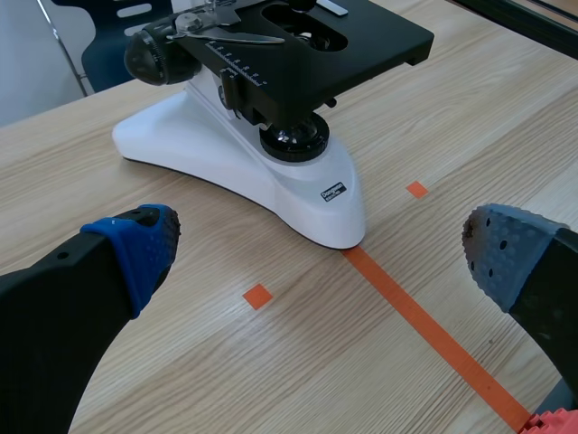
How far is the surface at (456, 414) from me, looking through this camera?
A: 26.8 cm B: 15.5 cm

A

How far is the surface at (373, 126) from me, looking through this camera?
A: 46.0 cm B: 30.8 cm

A

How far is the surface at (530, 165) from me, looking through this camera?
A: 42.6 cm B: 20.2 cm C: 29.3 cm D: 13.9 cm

A

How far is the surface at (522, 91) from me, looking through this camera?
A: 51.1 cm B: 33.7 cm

A

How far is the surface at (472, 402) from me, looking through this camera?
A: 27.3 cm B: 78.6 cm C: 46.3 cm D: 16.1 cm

A

